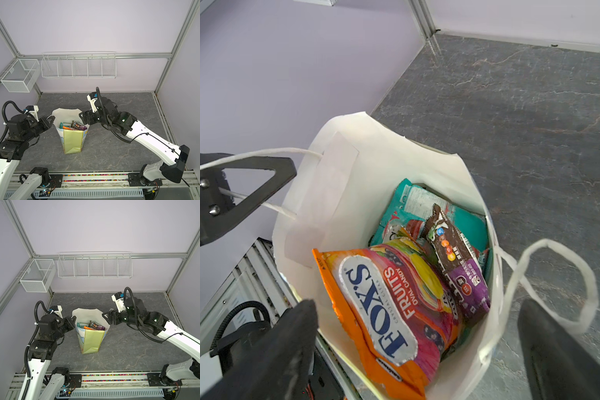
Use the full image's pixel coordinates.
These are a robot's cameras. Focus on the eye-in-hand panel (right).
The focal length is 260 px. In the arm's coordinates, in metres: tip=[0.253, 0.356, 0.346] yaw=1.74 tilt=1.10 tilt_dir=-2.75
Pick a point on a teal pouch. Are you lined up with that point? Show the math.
Teal pouch: at (415, 204)
Going straight down, the gripper lands at: (517, 345)
Gap right in the picture ≈ -0.081 m
Gap up in the picture ≈ 0.141 m
Picture right, in the arm's axes = (cos(yaw), sin(yaw)) = (cos(1.74), sin(1.74)) = (-0.168, 0.986)
Picture up, in the arm's axes = (-sin(yaw), cos(yaw)) = (-0.986, -0.168)
Move = gap right × picture right + gap up × picture up = -0.081 × (-0.168, 0.986) + 0.141 × (-0.986, -0.168) = (-0.125, -0.104) m
Goal = tip + move = (0.253, 0.356) + (-0.125, -0.104) = (0.128, 0.252) m
Distance to move = √((-0.125)² + (-0.104)²) = 0.163 m
Lined up (within 0.02 m)? 0.163 ≥ 0.02, so no
